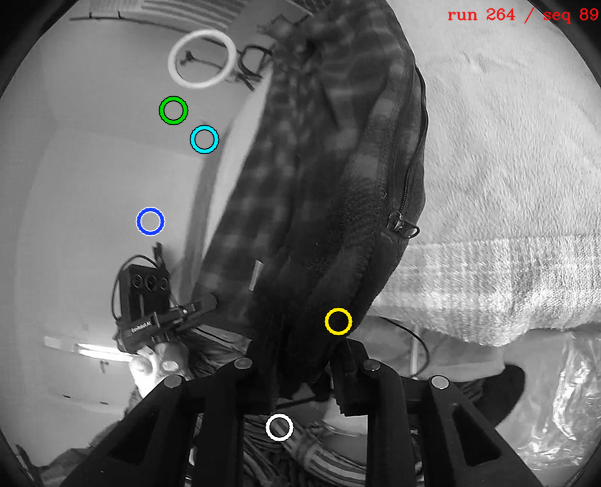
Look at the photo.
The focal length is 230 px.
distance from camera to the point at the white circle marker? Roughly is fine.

Approx. 0.3 metres

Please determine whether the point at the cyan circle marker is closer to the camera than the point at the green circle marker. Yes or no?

No

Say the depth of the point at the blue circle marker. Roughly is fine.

Approx. 2.2 metres

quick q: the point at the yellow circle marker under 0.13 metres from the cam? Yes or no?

Yes

